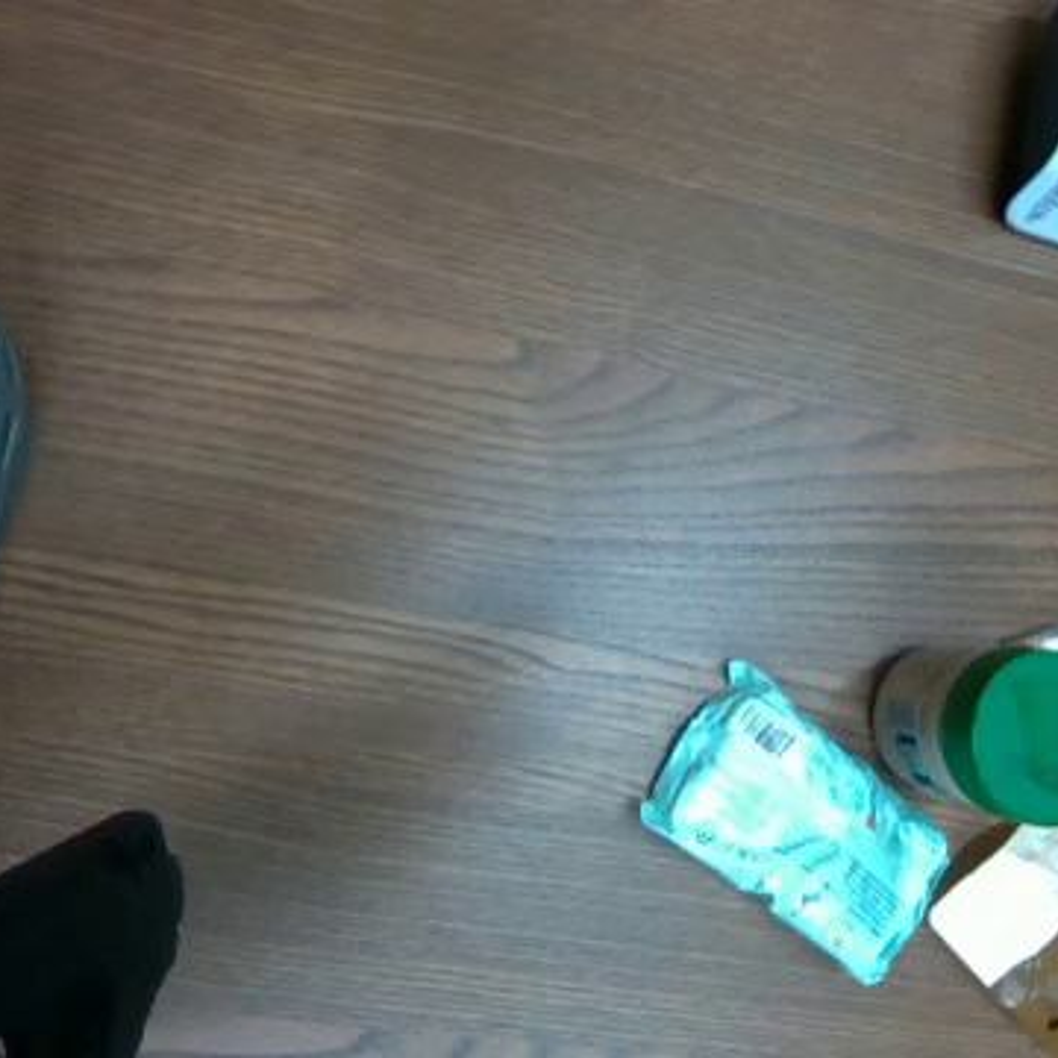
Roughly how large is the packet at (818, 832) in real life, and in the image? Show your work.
True size ~ 12.1 cm
Opposite edges: (683, 734), (923, 909)
Size in the image = sqrt((923 - 683)**2 + (909 - 734)**2) = 297 px
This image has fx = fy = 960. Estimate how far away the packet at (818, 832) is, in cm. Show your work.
Depth = focal length * true size / size in the image = 960 * 12.1 / 297 = 39.1 cm
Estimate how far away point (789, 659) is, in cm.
42.4
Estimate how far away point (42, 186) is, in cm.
37.9
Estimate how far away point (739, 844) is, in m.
0.39
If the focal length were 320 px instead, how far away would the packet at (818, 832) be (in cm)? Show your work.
Depth = focal length * true size / size in the image = 320 * 12.1 / 297 = 13.0 cm
